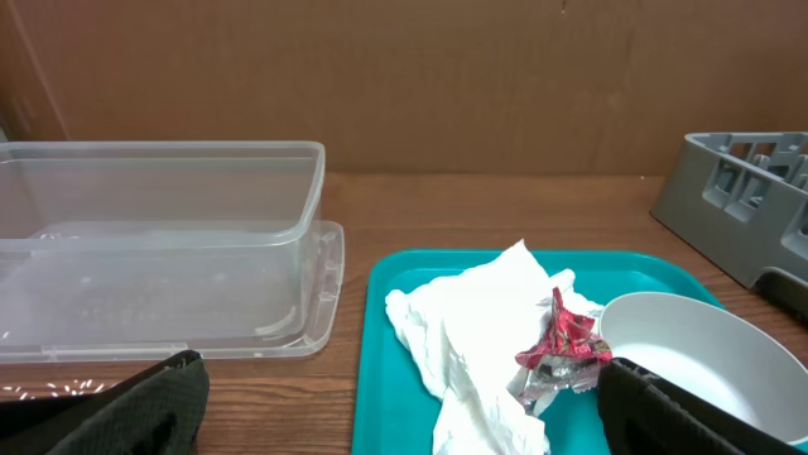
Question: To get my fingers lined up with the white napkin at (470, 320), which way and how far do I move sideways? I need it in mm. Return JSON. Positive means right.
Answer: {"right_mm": 49}

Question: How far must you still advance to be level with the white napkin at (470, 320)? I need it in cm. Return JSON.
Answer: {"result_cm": 18.0}

